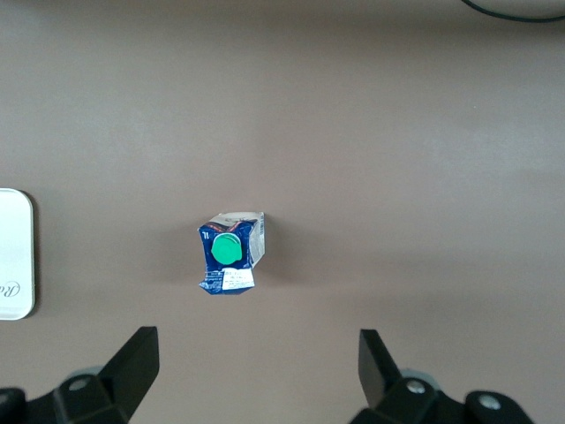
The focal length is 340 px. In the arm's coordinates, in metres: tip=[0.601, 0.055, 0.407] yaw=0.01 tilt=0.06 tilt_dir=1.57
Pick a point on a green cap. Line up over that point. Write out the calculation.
Green cap: pixel (226, 247)
Where the gripper would land: (276, 236)
Gap right in the image: about -0.051 m
Gap up in the image: about 0.013 m, after correcting for the viewing angle (in raw pixels, the point is below the landing spot)
Image right, in the arm's axes = (cos(yaw), sin(yaw)) = (cos(0.01), sin(0.01)) = (1.000, 0.010)
Image up, in the arm's axes = (-sin(yaw), cos(yaw)) = (-0.010, 1.000)
Move = gap right * image right + gap up * image up = -0.051 * (1.000, 0.010) + 0.013 * (-0.010, 1.000) = (-0.051, 0.012) m
New position = tip + move = (0.601, 0.055) + (-0.051, 0.012) = (0.550, 0.067) m
Length of the move = sqrt((-0.051)^2 + 0.012^2) = 0.052 m
Lined up before the move (within 0.02 m)? 0.052 >= 0.02, so no
